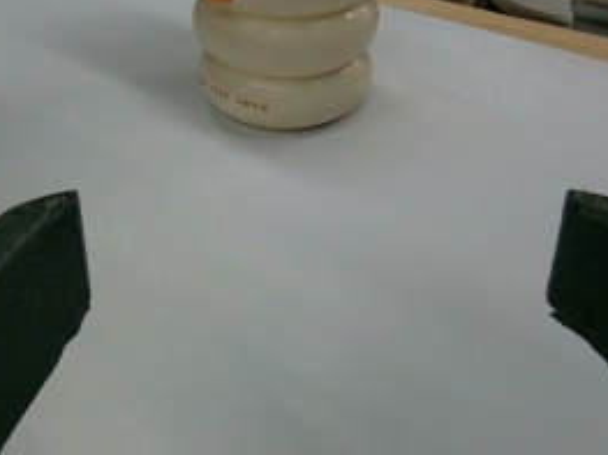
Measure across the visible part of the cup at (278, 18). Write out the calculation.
Physical size: about 9.6 cm
Edges: (195, 27), (377, 8)
Size in pixels = sqrt((377 - 195)^2 + (27 - 8)^2) = 183 px
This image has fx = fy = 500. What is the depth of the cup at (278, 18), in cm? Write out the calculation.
Depth = focal length * physical size / size in pixels = 500 * 9.6 / 183 = 26.2 cm
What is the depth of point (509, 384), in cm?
16.8
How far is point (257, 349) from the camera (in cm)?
17.9
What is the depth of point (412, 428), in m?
0.158
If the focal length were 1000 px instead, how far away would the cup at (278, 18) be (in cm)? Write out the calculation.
Depth = focal length * physical size / size in pixels = 1000 * 9.6 / 183 = 52.5 cm
